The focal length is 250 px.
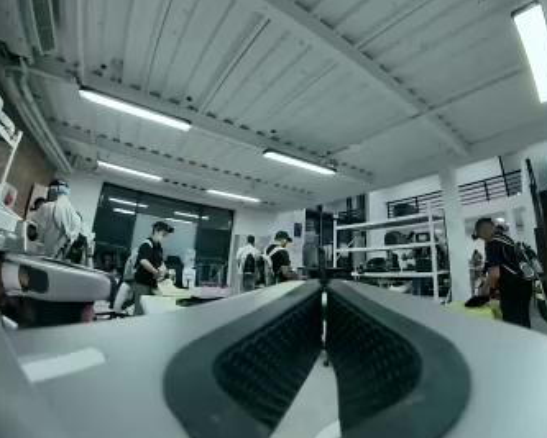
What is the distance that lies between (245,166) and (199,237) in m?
2.48

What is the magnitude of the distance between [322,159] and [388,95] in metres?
2.10

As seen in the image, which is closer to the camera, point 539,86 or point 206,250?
point 539,86

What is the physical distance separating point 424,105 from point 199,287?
6.31 meters

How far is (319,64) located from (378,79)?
600 mm

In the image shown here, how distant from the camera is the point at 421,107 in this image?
222.0 centimetres

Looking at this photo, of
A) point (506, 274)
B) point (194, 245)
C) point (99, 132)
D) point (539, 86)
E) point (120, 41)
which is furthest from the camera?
point (194, 245)

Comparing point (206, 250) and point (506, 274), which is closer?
point (506, 274)

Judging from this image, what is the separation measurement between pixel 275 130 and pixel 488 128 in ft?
10.33

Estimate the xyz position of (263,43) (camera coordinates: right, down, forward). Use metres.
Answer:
(-0.153, -1.545, 1.890)

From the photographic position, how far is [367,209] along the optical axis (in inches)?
195.70

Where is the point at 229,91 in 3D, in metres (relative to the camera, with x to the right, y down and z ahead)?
(-0.562, -1.442, 2.647)

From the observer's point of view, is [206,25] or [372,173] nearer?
[206,25]

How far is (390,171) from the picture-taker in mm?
4265

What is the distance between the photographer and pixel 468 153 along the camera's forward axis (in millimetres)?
2897

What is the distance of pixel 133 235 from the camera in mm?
6048

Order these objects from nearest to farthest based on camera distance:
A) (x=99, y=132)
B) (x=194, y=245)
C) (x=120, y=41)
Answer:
(x=120, y=41) → (x=99, y=132) → (x=194, y=245)

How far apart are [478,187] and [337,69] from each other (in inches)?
189.30

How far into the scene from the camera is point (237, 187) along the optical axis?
567.6 cm

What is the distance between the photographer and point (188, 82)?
8.474ft

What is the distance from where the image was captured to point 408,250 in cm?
353.6

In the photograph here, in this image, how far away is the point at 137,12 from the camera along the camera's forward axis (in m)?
1.64

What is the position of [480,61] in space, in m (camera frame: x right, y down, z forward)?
(1.921, -1.433, 1.497)
